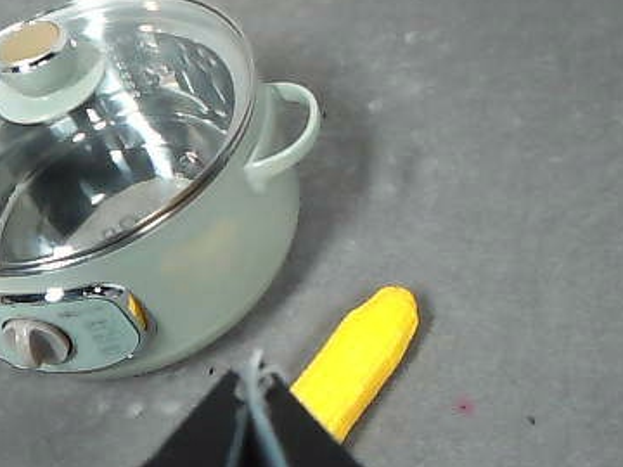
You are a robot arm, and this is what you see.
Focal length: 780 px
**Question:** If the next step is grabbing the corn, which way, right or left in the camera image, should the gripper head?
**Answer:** right

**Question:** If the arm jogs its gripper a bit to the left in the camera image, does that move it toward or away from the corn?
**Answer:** away from

